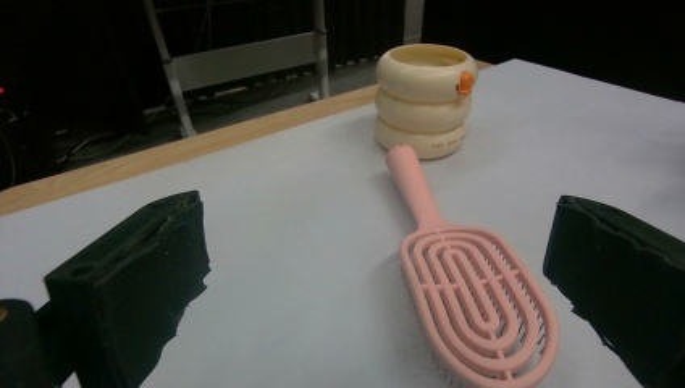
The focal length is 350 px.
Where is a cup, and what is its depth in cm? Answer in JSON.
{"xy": [425, 99], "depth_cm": 33.7}
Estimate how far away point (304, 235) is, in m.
0.296
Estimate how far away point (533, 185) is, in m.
0.342
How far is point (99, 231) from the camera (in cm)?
30.4
